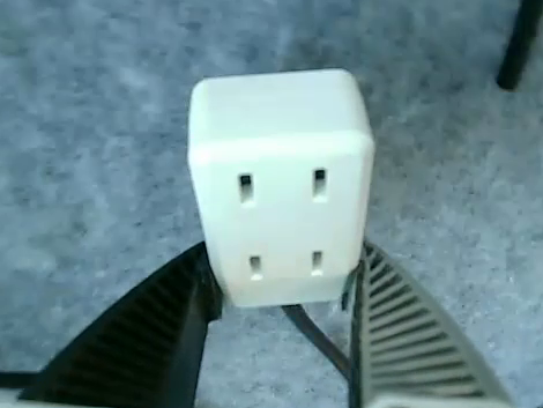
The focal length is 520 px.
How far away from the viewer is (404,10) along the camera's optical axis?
0.120 metres

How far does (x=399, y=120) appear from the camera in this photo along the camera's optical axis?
0.135 metres

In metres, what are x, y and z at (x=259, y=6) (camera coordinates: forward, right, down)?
(0.114, -0.003, -0.044)

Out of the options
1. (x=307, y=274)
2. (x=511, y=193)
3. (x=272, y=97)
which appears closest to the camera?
(x=272, y=97)

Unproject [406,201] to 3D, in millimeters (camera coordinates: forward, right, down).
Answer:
(149, 38, -1)

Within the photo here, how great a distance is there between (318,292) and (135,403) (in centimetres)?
5.5

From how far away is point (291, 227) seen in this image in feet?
0.348

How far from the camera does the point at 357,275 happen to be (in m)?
0.118

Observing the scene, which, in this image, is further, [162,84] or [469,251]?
[469,251]

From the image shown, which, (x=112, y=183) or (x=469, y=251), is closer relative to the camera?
(x=112, y=183)

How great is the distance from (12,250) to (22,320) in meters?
0.025

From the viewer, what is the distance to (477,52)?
0.423 ft

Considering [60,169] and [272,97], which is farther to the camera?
[60,169]

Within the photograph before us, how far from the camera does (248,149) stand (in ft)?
0.291

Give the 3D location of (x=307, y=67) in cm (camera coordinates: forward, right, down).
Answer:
(12.3, 0.9, -3.2)

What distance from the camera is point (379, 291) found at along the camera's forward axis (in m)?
0.108

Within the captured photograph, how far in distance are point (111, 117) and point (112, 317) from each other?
5.0 centimetres

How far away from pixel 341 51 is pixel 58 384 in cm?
9.1

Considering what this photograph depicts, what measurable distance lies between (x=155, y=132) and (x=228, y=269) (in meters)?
0.038

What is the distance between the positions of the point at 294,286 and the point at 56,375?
0.186 feet

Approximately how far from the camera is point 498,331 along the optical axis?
0.607ft

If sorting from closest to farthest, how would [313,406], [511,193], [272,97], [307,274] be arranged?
[272,97] → [307,274] → [511,193] → [313,406]

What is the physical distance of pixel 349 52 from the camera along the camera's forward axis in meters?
0.123
